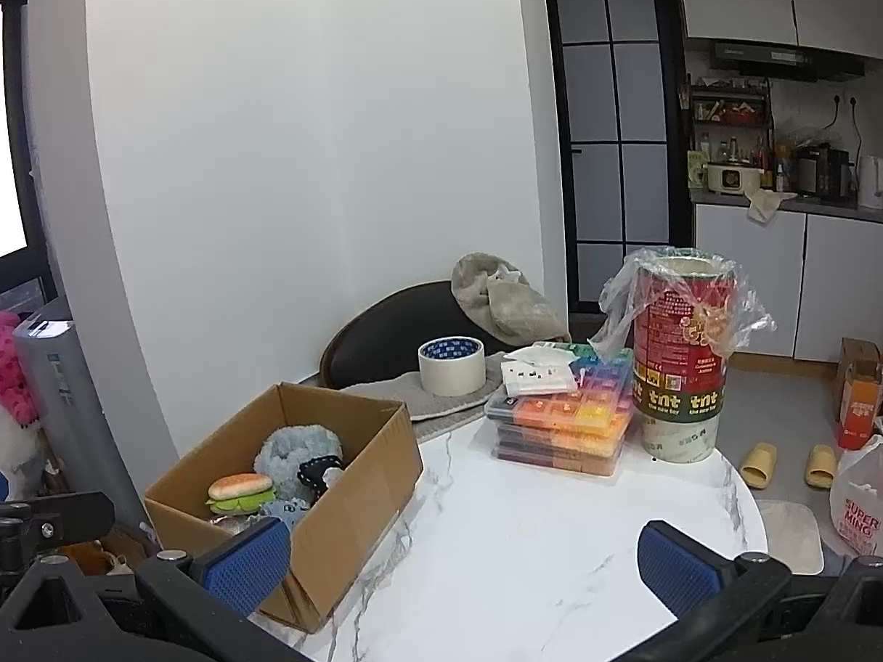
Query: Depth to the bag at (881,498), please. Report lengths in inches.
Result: I'd say 41 inches.
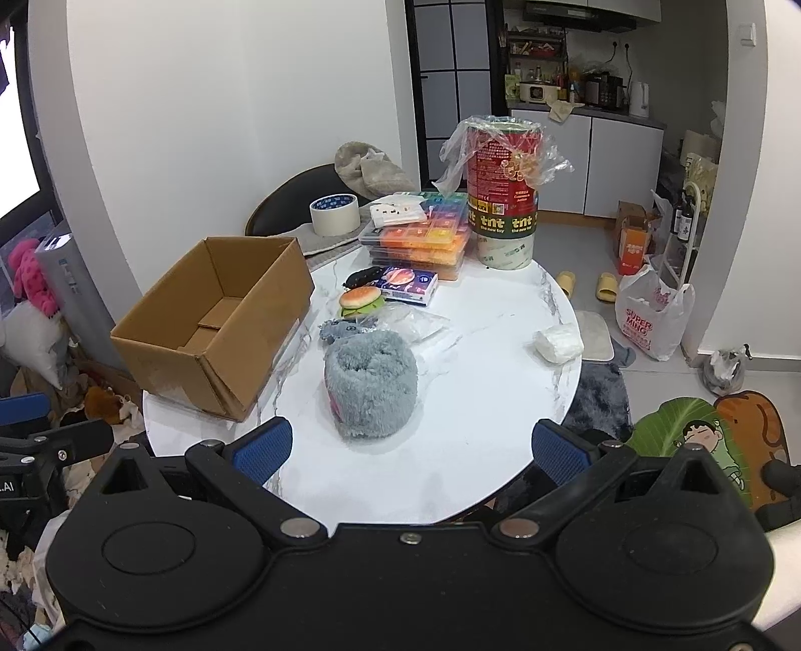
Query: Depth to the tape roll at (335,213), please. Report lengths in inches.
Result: I'd say 23 inches.
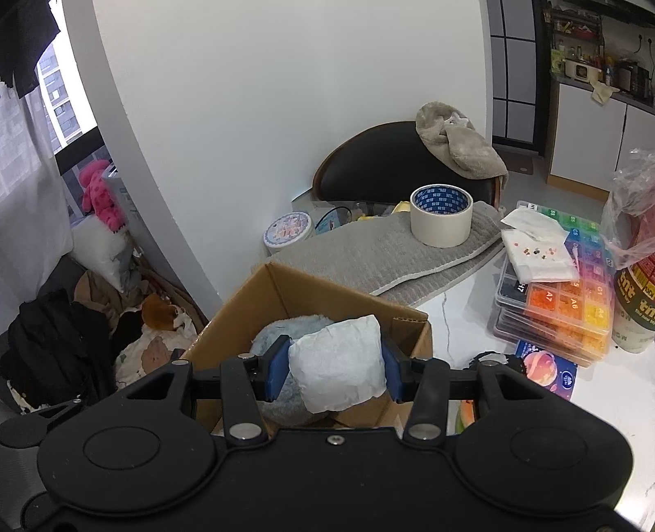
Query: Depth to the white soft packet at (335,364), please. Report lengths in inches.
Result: I'd say 5 inches.
